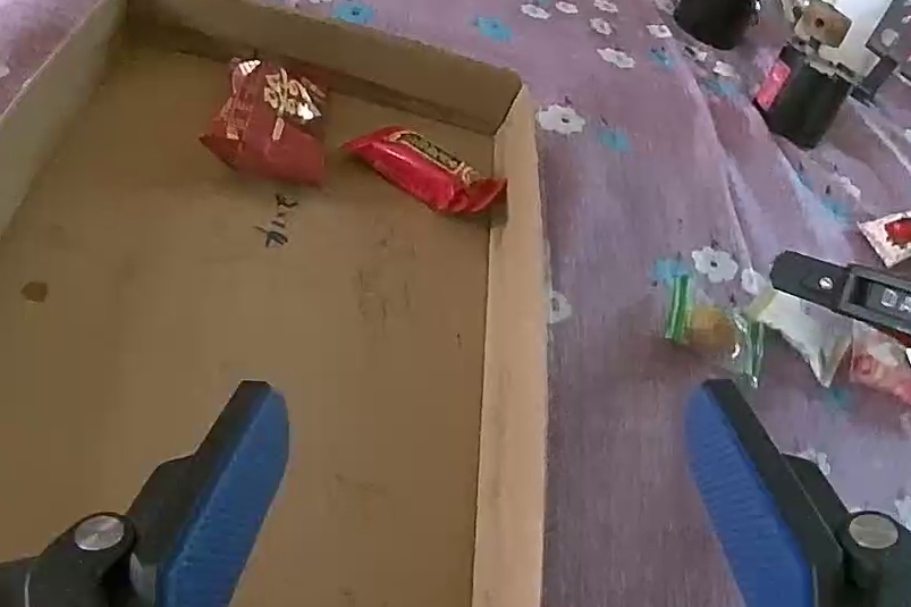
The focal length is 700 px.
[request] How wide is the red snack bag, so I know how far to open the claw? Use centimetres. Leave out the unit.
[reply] 4.6
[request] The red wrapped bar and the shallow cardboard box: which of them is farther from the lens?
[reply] red wrapped bar
